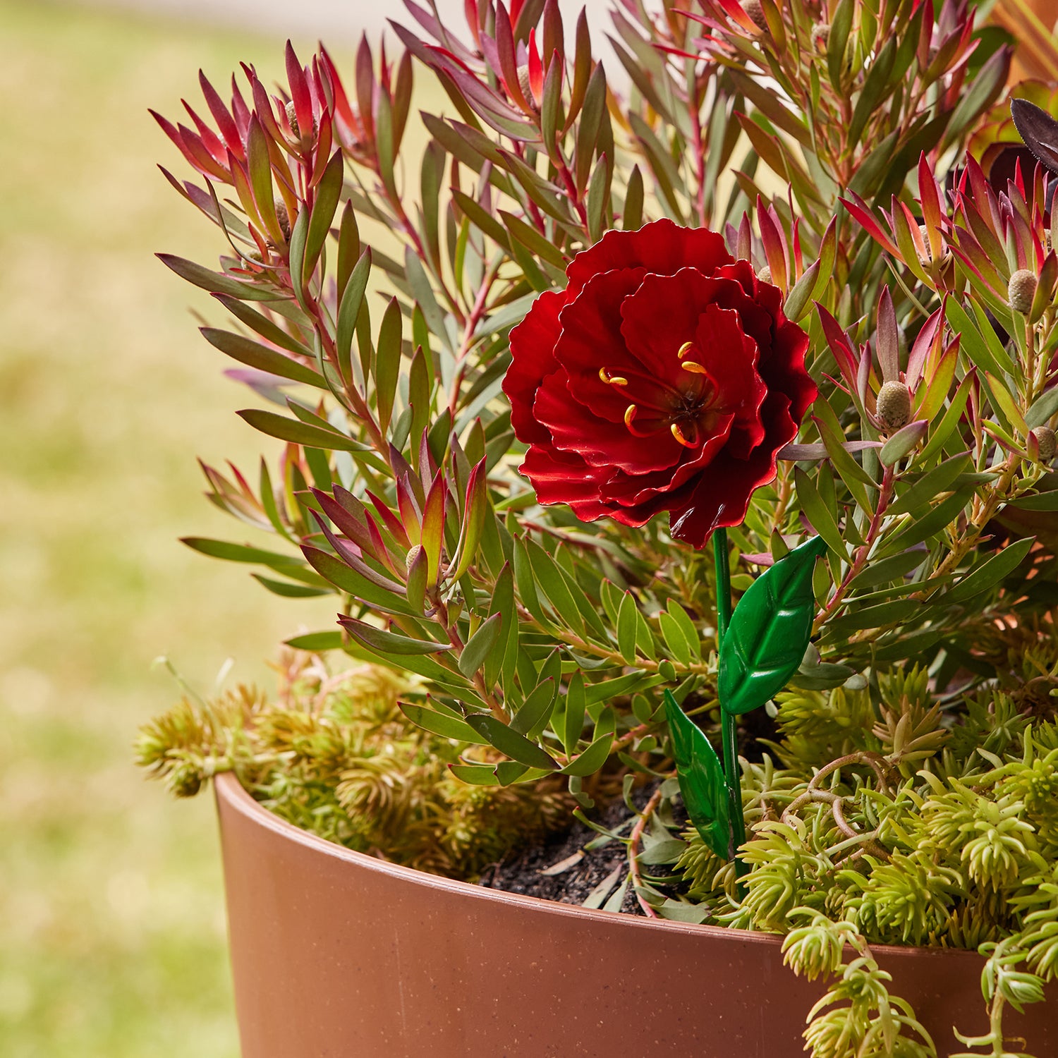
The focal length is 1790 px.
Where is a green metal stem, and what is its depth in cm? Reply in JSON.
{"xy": [726, 716], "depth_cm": 67.7}
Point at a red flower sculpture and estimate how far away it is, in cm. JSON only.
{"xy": [656, 382], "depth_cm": 64.9}
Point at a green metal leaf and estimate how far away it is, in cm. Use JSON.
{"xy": [769, 632], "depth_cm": 64.4}
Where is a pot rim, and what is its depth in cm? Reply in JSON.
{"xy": [482, 893], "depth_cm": 66.4}
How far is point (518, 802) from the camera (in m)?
0.83
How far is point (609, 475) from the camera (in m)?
0.63
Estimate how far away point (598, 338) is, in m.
0.64
